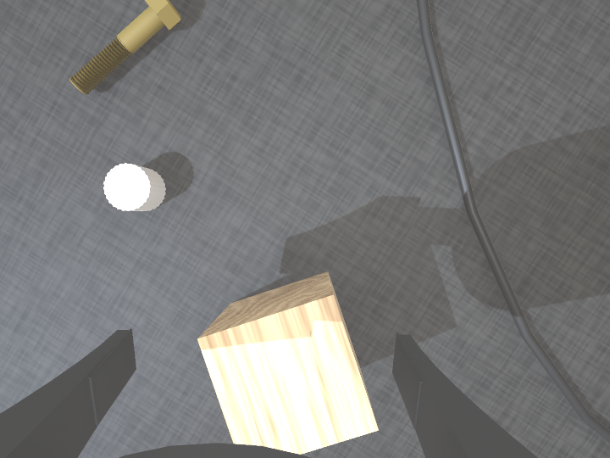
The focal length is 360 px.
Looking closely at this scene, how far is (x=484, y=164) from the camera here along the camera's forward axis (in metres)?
0.180

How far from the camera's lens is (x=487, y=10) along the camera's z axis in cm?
17.7

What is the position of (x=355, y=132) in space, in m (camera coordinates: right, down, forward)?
(0.026, -0.049, 0.181)

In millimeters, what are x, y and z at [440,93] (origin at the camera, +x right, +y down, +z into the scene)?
(66, -66, 174)

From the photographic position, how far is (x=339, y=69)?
18.0 cm

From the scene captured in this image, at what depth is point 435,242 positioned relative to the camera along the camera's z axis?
7.17 inches

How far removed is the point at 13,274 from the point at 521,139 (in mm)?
271

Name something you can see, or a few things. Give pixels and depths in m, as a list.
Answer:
- cube (288, 369): 0.132 m
- bolt (126, 43): 0.170 m
- cap (134, 187): 0.167 m

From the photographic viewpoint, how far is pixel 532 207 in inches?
7.09

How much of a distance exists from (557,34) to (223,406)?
22.9 centimetres

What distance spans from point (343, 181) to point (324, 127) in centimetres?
2.9

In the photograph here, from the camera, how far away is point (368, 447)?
18.7cm

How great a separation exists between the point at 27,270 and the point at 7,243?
0.018 meters

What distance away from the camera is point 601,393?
183mm

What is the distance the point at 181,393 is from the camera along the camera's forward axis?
0.189 meters
